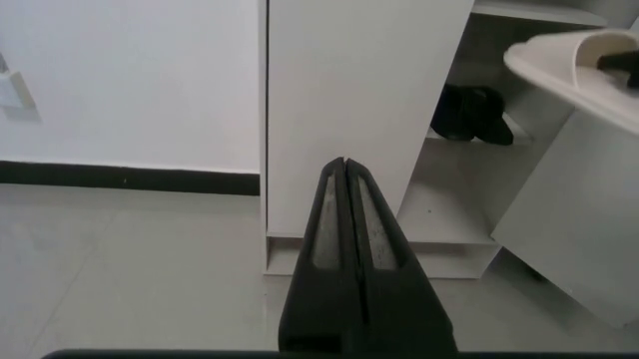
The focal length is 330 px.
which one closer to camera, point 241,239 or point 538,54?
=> Point 538,54
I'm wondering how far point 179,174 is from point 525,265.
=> 0.878 m
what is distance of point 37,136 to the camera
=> 0.739 m
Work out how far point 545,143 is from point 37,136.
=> 1.042 m
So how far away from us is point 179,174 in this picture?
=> 0.809 m
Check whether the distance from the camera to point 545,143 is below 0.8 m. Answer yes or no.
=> Yes
